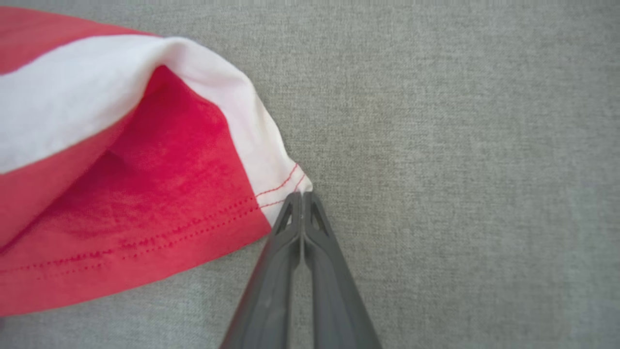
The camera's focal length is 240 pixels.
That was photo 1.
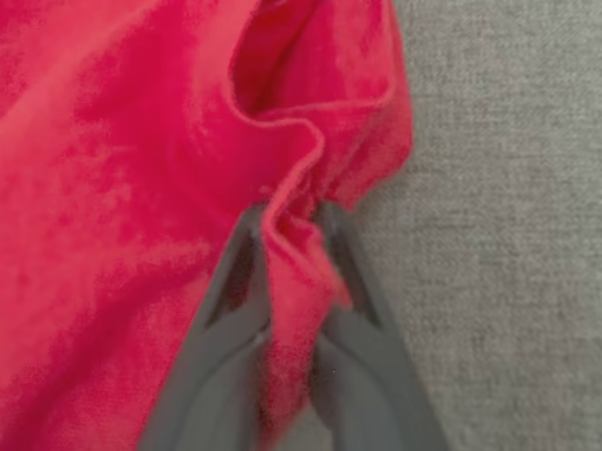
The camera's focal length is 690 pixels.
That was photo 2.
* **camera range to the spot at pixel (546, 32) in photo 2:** 0.132 m.
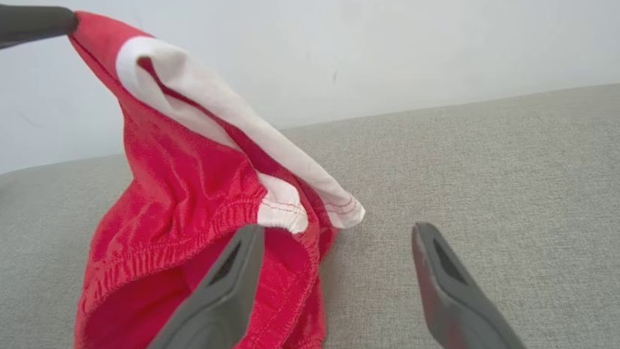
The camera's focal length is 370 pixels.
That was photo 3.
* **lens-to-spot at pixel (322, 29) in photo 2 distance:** 0.130 m.
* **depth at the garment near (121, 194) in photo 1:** 0.100 m.
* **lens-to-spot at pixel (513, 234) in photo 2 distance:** 0.118 m.
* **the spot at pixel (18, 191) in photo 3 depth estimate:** 0.486 m.
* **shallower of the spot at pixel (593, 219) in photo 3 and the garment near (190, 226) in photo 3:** The garment near (190, 226) in photo 3.
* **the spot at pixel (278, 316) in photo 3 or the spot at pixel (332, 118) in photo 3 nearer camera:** The spot at pixel (278, 316) in photo 3.
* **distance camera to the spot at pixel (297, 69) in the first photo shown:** 0.111 m.
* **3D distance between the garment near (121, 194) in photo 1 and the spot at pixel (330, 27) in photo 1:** 0.122 m.
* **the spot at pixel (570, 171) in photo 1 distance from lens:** 0.090 m.
